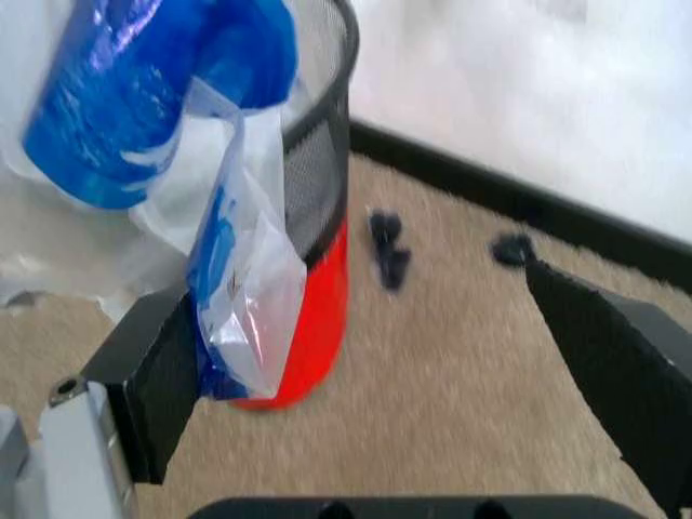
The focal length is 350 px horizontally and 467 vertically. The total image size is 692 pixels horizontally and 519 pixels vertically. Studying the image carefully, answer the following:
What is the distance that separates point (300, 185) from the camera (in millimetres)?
216

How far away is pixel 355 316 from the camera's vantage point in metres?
0.433

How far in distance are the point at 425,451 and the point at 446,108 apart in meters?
0.313

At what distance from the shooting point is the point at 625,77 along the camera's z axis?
1.090 ft

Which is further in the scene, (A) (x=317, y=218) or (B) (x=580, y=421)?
(B) (x=580, y=421)

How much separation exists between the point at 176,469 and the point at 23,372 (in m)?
0.247

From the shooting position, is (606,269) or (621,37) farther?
(606,269)

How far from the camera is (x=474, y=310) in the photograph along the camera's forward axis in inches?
16.57

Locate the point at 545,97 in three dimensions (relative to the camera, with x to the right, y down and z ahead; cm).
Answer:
(22.2, -13.4, 38.0)

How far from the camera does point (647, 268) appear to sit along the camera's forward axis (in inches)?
16.09

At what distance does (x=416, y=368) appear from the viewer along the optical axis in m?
0.392

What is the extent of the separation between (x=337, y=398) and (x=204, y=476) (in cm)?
14.9

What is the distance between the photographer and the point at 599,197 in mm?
404

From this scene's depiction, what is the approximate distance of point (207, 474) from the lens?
356 millimetres

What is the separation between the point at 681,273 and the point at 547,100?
8.43 inches

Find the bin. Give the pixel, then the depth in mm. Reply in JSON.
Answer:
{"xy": [317, 195], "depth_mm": 233}

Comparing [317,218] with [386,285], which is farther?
[386,285]

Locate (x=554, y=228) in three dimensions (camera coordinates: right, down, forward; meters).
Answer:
(0.272, -0.031, 0.447)
